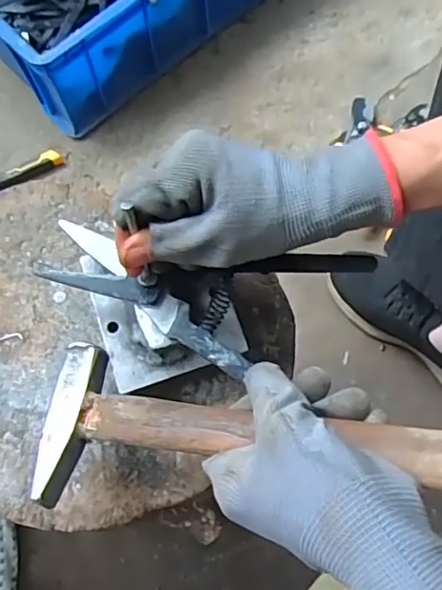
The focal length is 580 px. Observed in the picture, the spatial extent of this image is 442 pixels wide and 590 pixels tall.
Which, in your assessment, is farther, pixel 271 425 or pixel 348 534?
pixel 271 425

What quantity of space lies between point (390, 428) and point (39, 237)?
26.6cm

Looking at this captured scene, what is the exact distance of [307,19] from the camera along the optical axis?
867mm

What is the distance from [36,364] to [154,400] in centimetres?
10.6

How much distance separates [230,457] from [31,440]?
0.144 meters

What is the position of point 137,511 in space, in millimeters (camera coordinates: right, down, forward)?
(-50, 131, 342)

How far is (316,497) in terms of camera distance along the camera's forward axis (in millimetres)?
238

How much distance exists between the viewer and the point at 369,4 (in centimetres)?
86.5

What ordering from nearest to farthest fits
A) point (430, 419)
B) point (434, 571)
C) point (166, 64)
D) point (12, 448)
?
point (434, 571), point (12, 448), point (430, 419), point (166, 64)

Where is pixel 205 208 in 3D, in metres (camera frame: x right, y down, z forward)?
(-0.008, -0.043, 0.289)

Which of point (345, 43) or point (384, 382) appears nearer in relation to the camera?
point (384, 382)

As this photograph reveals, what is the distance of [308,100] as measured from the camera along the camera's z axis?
31.47 inches

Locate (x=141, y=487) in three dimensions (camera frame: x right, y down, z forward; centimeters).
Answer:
(-4.8, 11.7, 34.5)

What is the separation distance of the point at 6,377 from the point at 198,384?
126 millimetres

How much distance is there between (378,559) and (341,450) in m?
0.044

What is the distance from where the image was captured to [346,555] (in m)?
0.229

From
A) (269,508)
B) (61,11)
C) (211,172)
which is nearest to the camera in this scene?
(269,508)

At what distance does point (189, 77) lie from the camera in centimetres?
82.8

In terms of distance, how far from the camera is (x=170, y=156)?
0.285 m

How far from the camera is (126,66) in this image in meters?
0.773

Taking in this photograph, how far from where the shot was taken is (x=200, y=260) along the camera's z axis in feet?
0.978

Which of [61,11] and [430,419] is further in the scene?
[61,11]

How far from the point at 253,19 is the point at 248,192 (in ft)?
2.271
